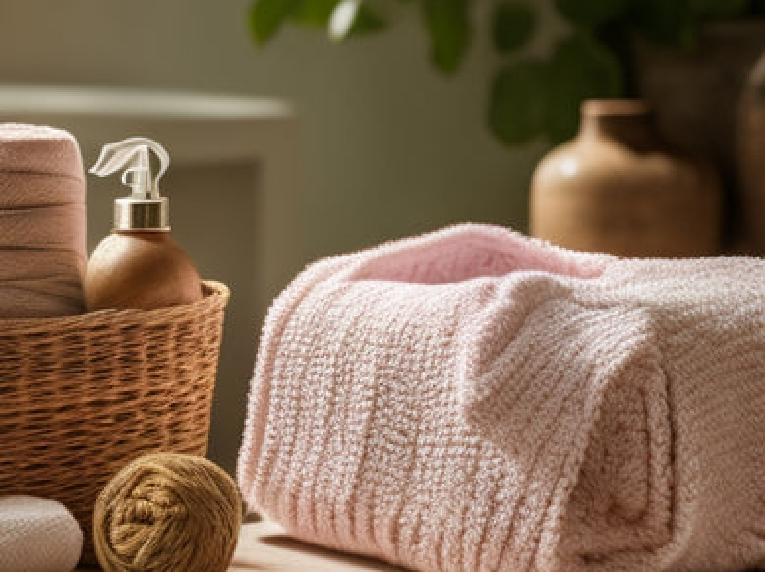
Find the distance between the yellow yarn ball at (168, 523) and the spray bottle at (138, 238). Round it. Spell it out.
Sixteen centimetres

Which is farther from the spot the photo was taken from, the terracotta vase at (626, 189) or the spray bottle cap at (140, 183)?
The terracotta vase

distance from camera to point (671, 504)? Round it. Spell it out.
One hundred thirty centimetres

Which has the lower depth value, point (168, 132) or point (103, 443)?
Point (103, 443)

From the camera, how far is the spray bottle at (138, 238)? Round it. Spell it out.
One hundred thirty-eight centimetres

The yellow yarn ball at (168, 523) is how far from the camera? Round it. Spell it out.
One hundred thirty centimetres

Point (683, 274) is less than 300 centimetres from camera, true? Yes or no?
Yes

